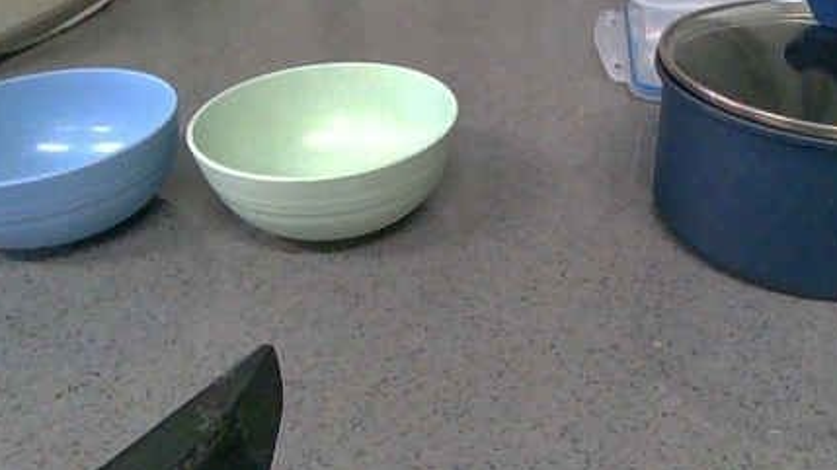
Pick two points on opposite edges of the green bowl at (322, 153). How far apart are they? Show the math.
Real size ≈ 12.2 cm
Opposite edges: (192, 151), (447, 151)
Size in pixels = 447 - 192 = 255 px
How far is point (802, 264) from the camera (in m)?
0.344
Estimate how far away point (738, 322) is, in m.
0.343
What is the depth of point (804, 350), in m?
0.328
